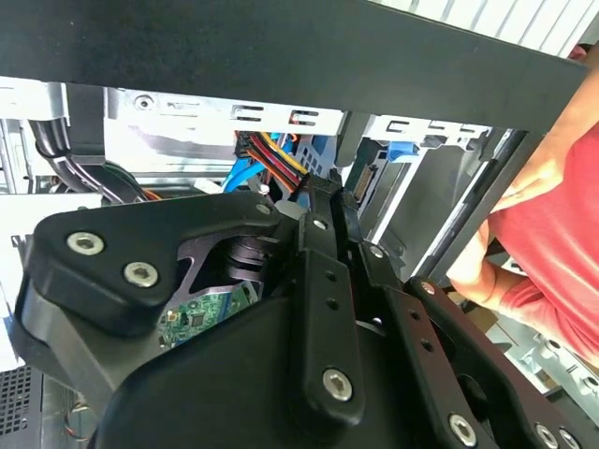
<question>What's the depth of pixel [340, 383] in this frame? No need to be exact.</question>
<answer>7 centimeters</answer>
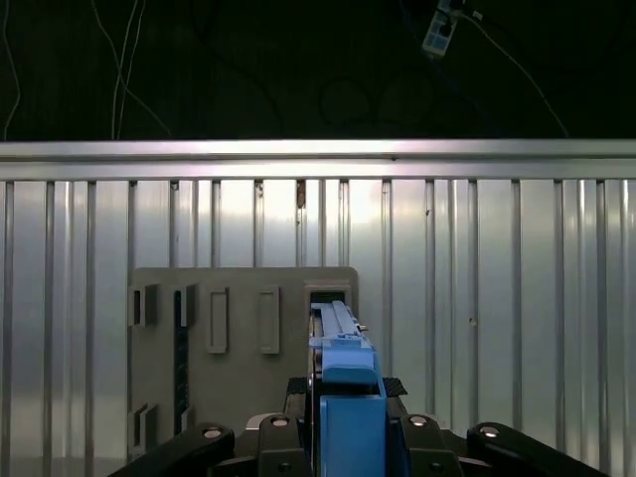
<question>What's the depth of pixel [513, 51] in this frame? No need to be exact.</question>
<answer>120 centimeters</answer>
